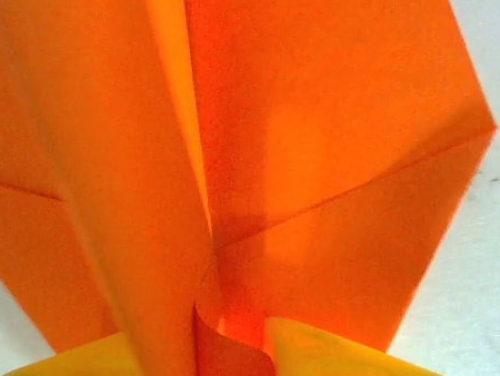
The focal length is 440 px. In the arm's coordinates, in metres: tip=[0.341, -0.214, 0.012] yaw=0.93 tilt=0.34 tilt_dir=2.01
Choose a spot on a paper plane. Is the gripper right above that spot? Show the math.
Paper plane: at (315, 106)
Where the gripper would land: (228, 339)
Gap right in the image ≈ 0.017 m
Gap up in the image ≈ 0.050 m
Image right, in the arm's axes = (cos(yaw), sin(yaw)) = (cos(0.93), sin(0.93)) = (0.598, 0.802)
Image up, in the arm's axes = (-sin(yaw), cos(yaw)) = (-0.802, 0.598)
Move = gap right × image right + gap up × image up = 0.017 × (0.598, 0.802) + 0.050 × (-0.802, 0.598) = (-0.030, 0.044) m
Goal = tip + move = (0.341, -0.214) + (-0.030, 0.044) = (0.311, -0.170) m
Length of the move = √((-0.030)² + 0.044²) = 0.053 m
Lined up (within 0.02 m)? 0.053 ≥ 0.02, so no
